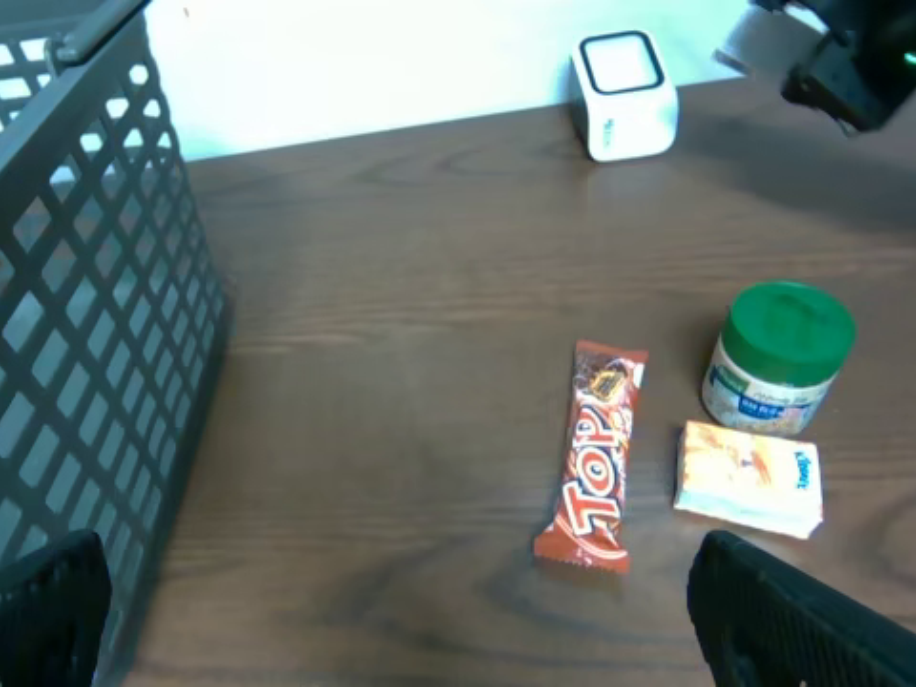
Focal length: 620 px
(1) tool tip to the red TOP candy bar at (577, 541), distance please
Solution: 30.1 centimetres
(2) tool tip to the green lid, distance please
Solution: 35.6 centimetres
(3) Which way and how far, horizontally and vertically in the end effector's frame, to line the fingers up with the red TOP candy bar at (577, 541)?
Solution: 10.8 centimetres right; 19.2 centimetres down
